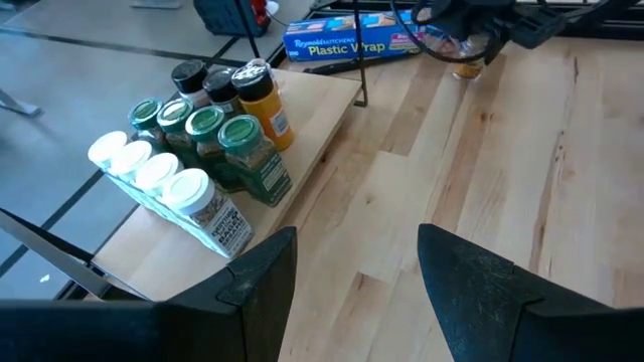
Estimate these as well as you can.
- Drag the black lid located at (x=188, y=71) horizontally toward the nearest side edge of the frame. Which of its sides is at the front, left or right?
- left
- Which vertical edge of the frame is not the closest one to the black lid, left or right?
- right
